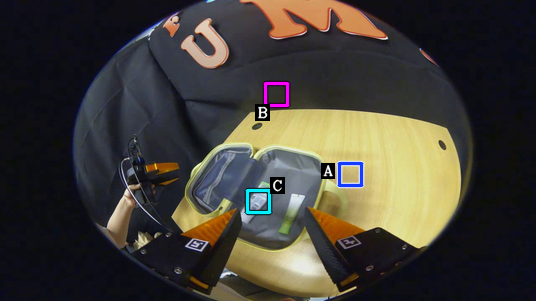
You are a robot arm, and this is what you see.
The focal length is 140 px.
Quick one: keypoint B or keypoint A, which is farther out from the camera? keypoint B
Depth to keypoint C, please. Somewhere near 33.4 cm.
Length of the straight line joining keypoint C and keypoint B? Roughly 47.9 cm in a straight line.
